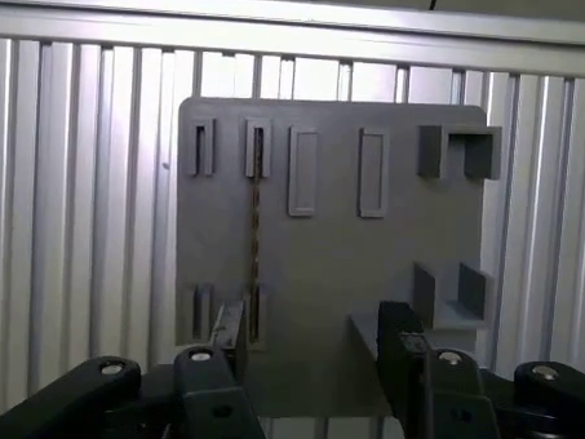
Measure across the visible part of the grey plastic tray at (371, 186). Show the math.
Physical size ≈ 21.5 cm
Edges: (331, 415), (340, 103)
Size in pixels = √((340 − 331)² + (415 − 103)²) = 312 px
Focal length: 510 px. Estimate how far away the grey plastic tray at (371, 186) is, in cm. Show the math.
Distance from the camera = focal length × physical size ÷ size in pixels = 510 × 21.5 ÷ 312 = 35.1 cm
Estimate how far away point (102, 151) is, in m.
0.34
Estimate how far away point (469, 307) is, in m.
0.33
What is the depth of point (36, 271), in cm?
33.9
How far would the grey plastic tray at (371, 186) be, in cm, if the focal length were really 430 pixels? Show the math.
Distance from the camera = focal length × physical size ÷ size in pixels = 430 × 21.5 ÷ 312 = 29.6 cm
